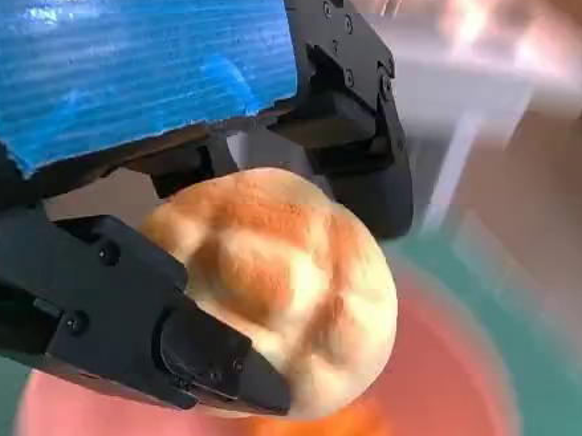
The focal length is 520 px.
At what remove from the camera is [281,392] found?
0.116 meters

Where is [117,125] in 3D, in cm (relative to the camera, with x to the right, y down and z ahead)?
(-2.1, -1.1, 6.3)

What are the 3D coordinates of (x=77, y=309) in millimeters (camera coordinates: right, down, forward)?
(-32, 14, 78)

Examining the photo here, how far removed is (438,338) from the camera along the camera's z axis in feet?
0.840

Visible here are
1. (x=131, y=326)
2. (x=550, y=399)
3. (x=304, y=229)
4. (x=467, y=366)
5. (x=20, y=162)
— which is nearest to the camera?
(x=20, y=162)

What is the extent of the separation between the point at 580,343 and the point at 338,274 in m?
1.443

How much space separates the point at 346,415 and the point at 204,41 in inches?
9.19

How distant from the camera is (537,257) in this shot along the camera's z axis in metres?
1.611

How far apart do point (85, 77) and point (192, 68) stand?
1.5 cm

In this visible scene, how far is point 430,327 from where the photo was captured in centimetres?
26.0

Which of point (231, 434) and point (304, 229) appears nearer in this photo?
point (304, 229)

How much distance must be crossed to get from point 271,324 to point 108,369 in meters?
0.042

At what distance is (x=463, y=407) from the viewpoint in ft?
0.774

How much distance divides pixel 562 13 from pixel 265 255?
10.543 ft

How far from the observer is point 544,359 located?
1.221 feet

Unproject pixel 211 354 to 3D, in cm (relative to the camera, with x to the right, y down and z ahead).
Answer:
(-1.5, 2.6, 9.8)

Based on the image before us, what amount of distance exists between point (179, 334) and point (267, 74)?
47 mm

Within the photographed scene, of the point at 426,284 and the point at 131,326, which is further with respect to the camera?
the point at 426,284

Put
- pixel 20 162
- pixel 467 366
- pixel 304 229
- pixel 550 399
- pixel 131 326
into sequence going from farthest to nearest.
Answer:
pixel 550 399
pixel 467 366
pixel 304 229
pixel 131 326
pixel 20 162

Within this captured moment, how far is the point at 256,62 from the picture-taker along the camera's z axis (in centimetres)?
7.7

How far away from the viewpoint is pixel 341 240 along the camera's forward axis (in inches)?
4.87

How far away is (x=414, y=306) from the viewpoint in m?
0.267

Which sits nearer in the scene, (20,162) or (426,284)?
(20,162)
